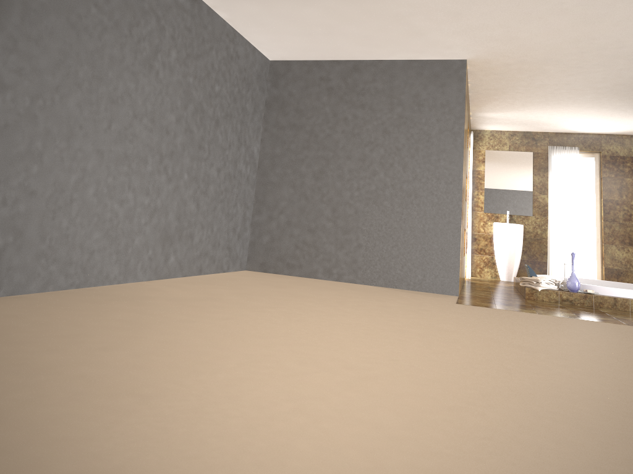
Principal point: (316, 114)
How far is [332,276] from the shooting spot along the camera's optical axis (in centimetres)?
575

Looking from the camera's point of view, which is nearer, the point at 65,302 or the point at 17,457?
the point at 17,457

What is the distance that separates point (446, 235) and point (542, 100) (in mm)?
2812

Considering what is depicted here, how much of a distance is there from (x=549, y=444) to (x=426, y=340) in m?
1.38

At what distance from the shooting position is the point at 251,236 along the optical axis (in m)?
6.12

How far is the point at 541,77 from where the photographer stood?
20.5 feet

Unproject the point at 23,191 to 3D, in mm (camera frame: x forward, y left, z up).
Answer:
(3066, 1683, -441)

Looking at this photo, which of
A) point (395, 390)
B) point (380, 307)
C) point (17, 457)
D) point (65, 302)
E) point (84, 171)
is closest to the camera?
point (17, 457)

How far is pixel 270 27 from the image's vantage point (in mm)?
5478

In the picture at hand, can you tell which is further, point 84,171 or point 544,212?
point 544,212

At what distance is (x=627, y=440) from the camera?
1571 mm

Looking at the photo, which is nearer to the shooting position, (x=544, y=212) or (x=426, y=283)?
(x=426, y=283)

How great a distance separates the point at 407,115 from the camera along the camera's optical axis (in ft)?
19.4

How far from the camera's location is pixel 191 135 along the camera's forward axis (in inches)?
190

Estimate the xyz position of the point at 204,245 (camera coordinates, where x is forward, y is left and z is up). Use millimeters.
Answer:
(5109, 1073, -1261)

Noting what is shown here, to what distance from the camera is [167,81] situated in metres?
4.45

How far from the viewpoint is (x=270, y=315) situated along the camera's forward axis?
3162 mm

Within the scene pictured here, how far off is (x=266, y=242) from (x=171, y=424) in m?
4.73

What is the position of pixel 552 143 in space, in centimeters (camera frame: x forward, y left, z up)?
(901, -399, -49)

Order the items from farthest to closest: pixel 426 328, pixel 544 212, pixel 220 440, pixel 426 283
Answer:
pixel 544 212, pixel 426 283, pixel 426 328, pixel 220 440

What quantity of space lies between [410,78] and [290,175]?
1767 millimetres

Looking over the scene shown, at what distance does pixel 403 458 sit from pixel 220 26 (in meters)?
4.52

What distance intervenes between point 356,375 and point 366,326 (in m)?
1.14
